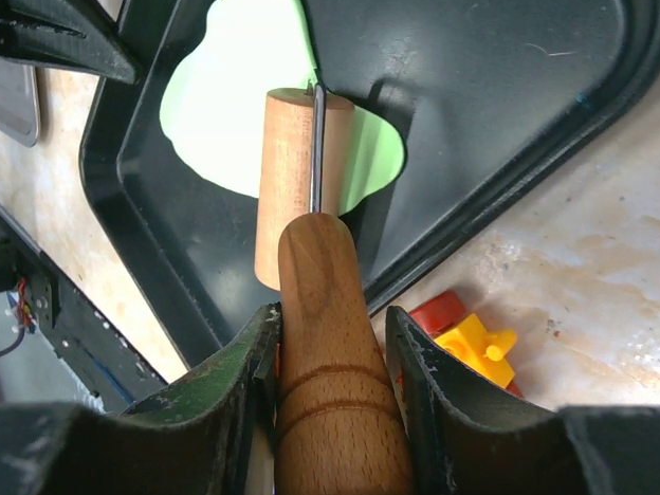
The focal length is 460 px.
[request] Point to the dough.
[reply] (222, 111)
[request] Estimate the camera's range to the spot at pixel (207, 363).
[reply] 0.096 m
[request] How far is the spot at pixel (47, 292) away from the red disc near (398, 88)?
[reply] no red disc in view
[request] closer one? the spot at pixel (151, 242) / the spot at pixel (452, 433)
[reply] the spot at pixel (452, 433)
